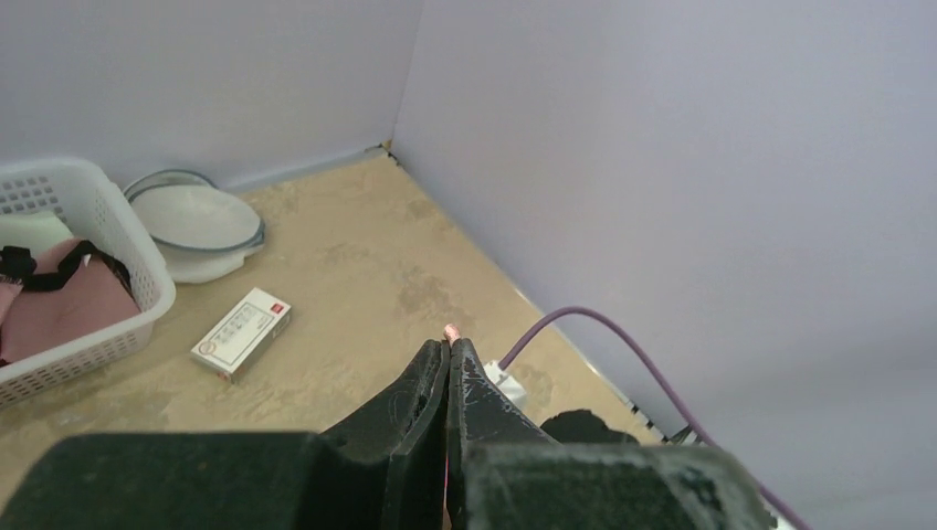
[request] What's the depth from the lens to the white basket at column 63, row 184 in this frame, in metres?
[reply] 0.559
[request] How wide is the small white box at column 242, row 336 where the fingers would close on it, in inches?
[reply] 2.4
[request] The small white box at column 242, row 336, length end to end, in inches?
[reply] 4.3
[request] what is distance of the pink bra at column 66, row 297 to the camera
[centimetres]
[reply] 47.9
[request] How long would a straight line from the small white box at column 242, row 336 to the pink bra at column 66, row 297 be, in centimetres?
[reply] 17.0
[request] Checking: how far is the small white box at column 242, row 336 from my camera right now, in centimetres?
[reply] 55.7
